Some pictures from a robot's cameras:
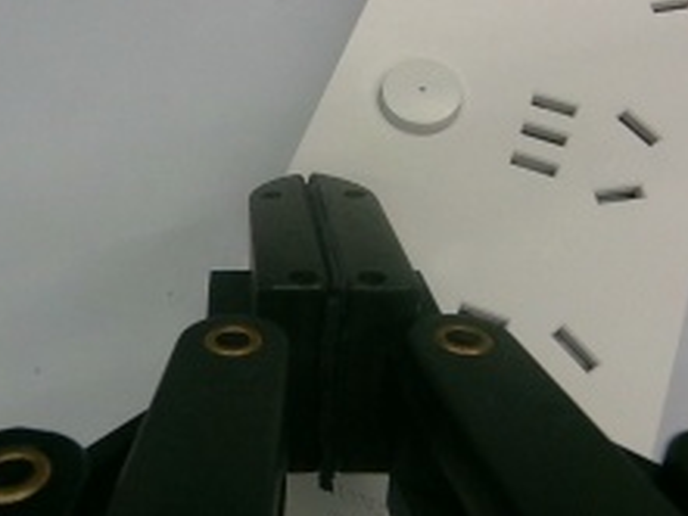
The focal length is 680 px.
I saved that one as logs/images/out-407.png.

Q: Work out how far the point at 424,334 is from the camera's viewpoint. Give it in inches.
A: about 3.1 inches
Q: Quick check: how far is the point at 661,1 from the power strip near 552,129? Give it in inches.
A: about 1.4 inches
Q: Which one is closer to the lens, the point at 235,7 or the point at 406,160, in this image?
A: the point at 406,160
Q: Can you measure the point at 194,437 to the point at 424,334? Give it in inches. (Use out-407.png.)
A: about 1.2 inches
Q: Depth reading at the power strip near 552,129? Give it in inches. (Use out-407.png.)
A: about 4.8 inches
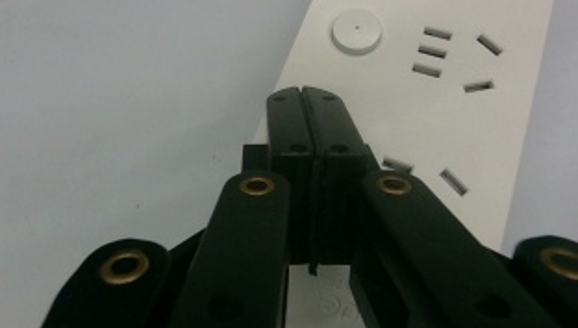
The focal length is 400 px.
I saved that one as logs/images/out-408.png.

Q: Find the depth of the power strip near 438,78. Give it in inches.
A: about 4.4 inches
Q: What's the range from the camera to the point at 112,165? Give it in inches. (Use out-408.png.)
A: about 5.7 inches
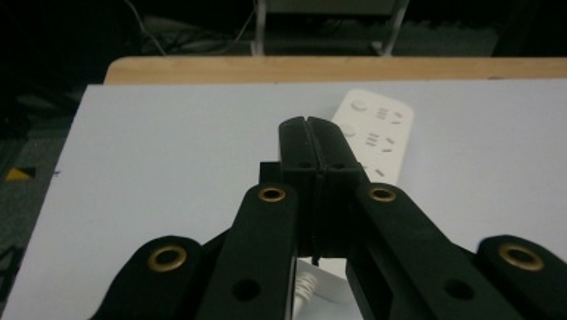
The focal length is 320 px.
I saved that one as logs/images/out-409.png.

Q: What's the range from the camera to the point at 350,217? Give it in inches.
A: about 3.2 inches
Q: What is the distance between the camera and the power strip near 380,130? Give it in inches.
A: about 11.1 inches
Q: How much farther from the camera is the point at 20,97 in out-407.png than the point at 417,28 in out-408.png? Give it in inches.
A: 1.6 inches
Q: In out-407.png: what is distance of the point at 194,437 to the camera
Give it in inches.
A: about 2.4 inches
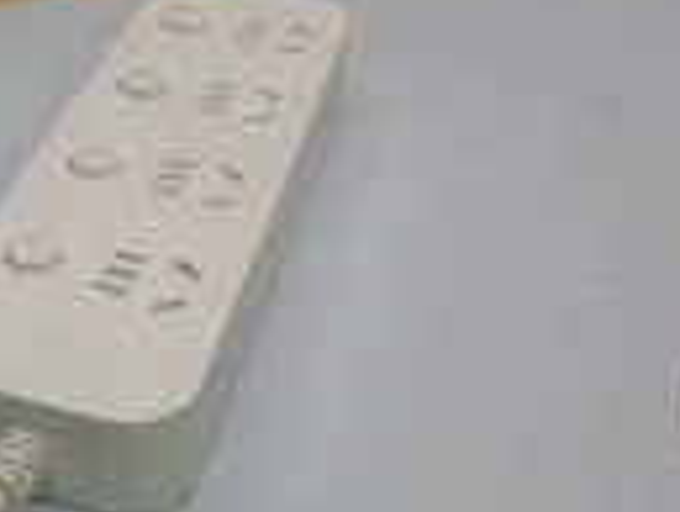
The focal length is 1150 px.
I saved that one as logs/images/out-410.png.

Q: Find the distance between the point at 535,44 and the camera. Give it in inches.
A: about 17.6 inches
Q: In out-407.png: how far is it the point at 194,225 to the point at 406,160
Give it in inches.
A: about 2.1 inches
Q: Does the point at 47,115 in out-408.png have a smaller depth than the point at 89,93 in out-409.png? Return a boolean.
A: true
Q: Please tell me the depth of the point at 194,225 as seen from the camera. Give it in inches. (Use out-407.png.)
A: about 5.8 inches
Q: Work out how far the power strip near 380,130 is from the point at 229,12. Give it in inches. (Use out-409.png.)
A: about 67.7 inches
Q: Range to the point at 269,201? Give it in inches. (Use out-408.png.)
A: about 2.8 inches
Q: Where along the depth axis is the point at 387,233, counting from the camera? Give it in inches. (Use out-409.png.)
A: about 2.5 inches
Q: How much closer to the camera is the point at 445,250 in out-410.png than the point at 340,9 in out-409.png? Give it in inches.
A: 55.9 inches
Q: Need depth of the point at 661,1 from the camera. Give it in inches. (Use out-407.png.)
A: about 5.3 inches
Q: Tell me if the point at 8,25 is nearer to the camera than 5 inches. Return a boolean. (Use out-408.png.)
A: false
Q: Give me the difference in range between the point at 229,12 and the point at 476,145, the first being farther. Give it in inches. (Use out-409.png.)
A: about 56.1 inches
